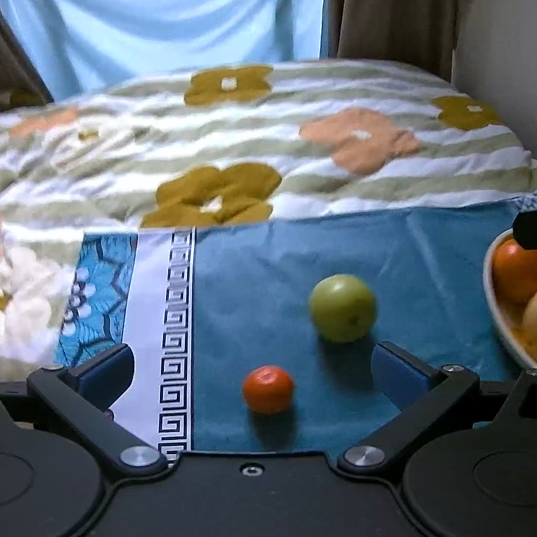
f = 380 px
- Of the small orange fruit at <269, 387> and the green apple, which is smaller once you account for perspective?
- the small orange fruit
- In camera depth, does carrying the small orange fruit at <269, 387> to the blue cloth at <98, 13> take it farther from the lens or closer to the lens?
- farther
- would the blue cloth at <98, 13> travel farther from the camera or closer to it on its way to the green apple?
- closer
